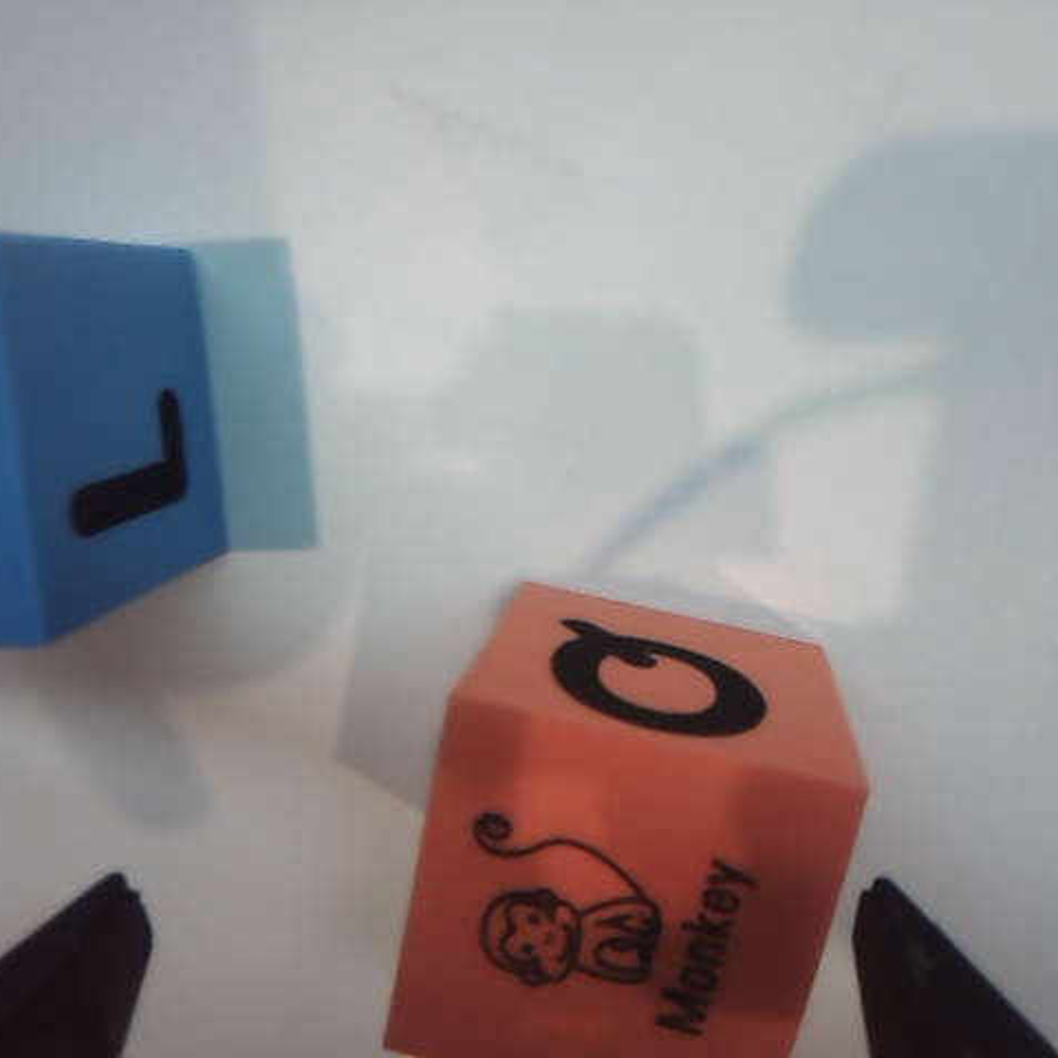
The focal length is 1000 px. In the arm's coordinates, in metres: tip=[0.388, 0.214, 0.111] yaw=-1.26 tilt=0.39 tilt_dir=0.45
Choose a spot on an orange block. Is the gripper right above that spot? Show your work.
Orange block: at (629, 849)
Where the gripper would land: (537, 805)
Offset right in the picture ≈ 0.011 m
Offset up in the picture ≈ -0.005 m
Picture right, in the arm's axes = (cos(yaw), sin(yaw)) = (cos(-1.26), sin(-1.26)) = (0.306, -0.952)
Picture up, in the arm's axes = (-sin(yaw), cos(yaw)) = (0.952, 0.306)
Move = offset right × picture right + offset up × picture up = 0.011 × (0.306, -0.952) + (-0.005) × (0.952, 0.306) = (-0.001, -0.012) m
Target = tip + move = (0.388, 0.214) + (-0.001, -0.012) = (0.387, 0.202) m
Distance to move = √((-0.001)² + (-0.012)²) = 0.012 m
Lined up (within 0.02 m)? 0.012 < 0.02, so yes
